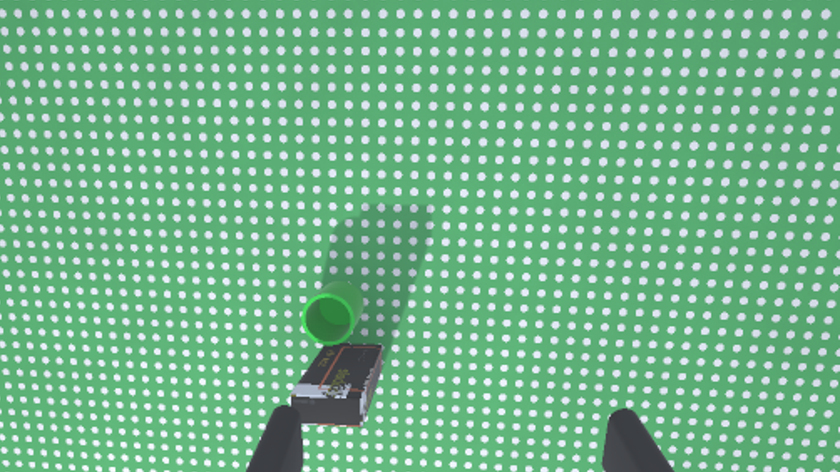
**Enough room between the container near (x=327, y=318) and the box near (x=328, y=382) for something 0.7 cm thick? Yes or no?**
yes

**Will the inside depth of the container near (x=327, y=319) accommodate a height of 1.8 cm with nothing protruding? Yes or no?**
yes

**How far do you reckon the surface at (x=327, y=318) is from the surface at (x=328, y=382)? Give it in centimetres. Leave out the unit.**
6.4

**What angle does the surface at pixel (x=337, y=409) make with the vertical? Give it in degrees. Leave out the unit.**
90

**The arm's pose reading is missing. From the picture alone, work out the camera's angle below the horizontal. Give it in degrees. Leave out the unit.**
82

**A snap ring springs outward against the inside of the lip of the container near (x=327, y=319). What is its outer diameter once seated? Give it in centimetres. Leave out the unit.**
2.7

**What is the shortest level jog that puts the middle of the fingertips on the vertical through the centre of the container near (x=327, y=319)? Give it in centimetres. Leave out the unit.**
7.4

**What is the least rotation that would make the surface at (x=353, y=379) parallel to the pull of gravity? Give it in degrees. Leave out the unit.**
0

